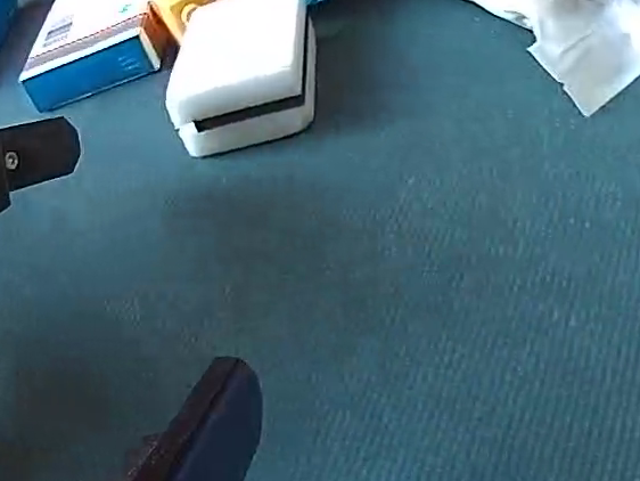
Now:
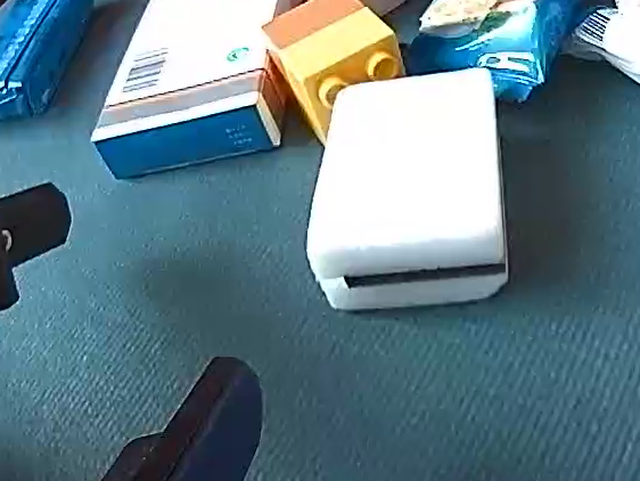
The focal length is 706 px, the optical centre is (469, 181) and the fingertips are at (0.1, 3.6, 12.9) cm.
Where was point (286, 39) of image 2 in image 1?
out of view
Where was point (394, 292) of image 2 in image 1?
[232, 132]
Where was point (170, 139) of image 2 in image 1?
[77, 70]
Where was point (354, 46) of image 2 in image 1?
out of view
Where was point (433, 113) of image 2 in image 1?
[256, 9]
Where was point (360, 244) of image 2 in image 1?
[201, 92]
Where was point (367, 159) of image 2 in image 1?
[208, 42]
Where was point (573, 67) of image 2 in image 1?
out of view
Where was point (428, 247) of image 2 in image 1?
[247, 86]
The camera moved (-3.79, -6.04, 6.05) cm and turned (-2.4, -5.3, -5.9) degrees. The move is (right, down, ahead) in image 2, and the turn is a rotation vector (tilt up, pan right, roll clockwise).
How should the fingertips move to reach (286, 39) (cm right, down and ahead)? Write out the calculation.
In image 1: out of view, so can't triangulate
Estimated depth ≈ 21.4 cm
Right of the camera ≈ -5.8 cm
Down from the camera ≈ -4.5 cm
Offset = (right, down, depth) − fingertips = (-5.8, -4.5, 21.4) − (0.1, 3.6, 12.9) = (-5.9, -8.1, 8.5) cm
Between the fingers? no
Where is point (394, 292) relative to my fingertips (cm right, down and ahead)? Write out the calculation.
In image 1: (232, 132)
Lens distortion: small
Without the rotation = (232, 132) rotated by (2.4, 5.3, 5.9) degrees = (309, 84)
Disparity in y = 84 − 292 = -208 px
Pixels from centre = 84 − 181 = -97 px
Depth = (focal length × move down − pixels from centre × move ahead) ÷ disparity = (706 × (-6.04) − (-97) × 6.05) ÷ (-208) = (-4264.24 − (-586.85)) ÷ (-208) = -3677.39 ÷ (-208) = 17.7 cm
Right of the camera = (x − centre x) × depth ÷ focal length = (394 − 469) × 17.7 ÷ 706 = -1.9 cm
Down from the camera = (y − centre y) × depth ÷ focal length = (292 − 181) × 17.7 ÷ 706 = 2.8 cm
Offset = (right, down, depth) − fingertips = (-1.9, 2.8, 17.7) − (0.1, 3.6, 12.9) = (-2.0, -0.8, 4.8) cm
Between the fingers? no
